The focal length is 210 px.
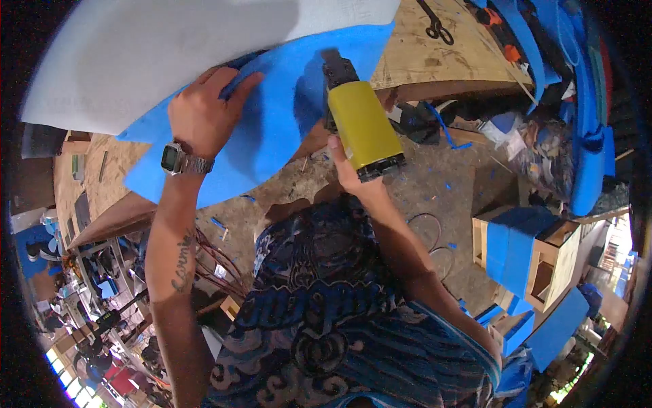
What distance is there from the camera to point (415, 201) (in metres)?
1.305

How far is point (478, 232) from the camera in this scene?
4.188ft

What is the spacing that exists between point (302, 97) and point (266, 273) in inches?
11.15

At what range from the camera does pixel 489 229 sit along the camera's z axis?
1.127 metres

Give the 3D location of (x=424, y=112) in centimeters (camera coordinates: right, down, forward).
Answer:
(61.1, -58.2, 114.9)

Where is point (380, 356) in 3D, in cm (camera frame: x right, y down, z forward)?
(5.3, 15.9, 16.8)

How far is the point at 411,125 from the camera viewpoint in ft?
3.930

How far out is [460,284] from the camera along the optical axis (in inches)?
57.11

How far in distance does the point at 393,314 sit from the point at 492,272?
4.973ft

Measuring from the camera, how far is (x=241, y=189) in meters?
0.361

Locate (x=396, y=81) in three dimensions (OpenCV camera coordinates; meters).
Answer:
(0.141, -0.256, 0.370)

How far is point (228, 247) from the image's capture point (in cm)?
128.6

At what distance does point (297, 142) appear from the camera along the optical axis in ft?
1.154

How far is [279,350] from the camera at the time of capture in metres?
0.189
